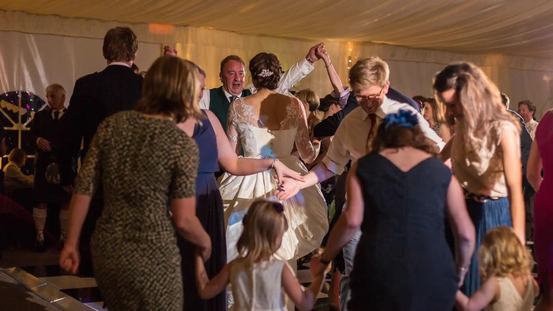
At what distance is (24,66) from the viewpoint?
7.14m

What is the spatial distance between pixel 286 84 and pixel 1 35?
4322 mm

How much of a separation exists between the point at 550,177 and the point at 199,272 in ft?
5.37

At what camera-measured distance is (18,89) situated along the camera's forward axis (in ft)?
23.4

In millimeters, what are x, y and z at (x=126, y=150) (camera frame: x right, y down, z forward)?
(-486, -17, 1861)

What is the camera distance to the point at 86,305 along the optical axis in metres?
3.75

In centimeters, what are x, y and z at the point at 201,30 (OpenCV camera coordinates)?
(-104, -173, 796)

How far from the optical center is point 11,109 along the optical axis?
709 cm

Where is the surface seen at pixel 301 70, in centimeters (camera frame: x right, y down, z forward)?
(19, -64, 437)

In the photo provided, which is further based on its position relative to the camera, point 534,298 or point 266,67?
point 266,67

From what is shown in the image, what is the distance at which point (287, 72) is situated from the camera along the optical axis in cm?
442

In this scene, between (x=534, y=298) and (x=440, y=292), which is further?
(x=534, y=298)

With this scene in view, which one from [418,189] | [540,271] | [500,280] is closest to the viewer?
[418,189]

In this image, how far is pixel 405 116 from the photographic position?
1896 mm

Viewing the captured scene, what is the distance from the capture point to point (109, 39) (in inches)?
120

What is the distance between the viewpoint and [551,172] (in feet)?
8.59

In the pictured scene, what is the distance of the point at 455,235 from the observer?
2.00 metres

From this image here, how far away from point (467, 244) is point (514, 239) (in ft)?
1.13

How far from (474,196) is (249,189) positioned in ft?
4.37

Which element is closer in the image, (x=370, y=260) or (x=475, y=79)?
(x=370, y=260)

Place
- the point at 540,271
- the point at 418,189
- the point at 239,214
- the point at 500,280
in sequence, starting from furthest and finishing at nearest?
the point at 239,214 > the point at 540,271 > the point at 500,280 > the point at 418,189

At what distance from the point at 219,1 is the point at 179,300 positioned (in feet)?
15.8

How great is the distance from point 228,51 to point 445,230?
6272 mm
